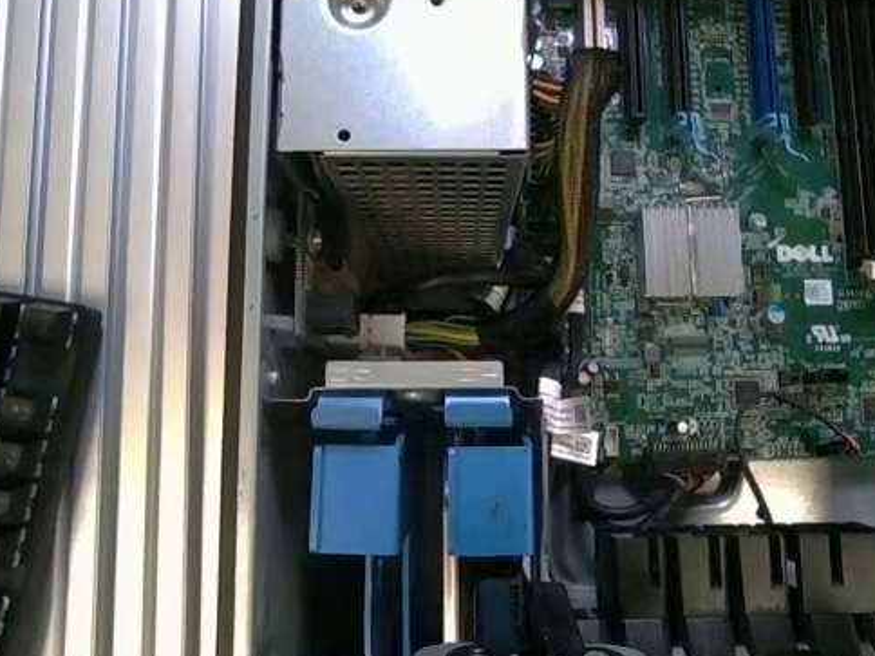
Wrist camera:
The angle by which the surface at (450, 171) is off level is 90 degrees.
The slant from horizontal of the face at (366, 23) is 2 degrees.
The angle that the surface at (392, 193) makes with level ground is 90 degrees.
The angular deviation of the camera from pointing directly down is 8 degrees.
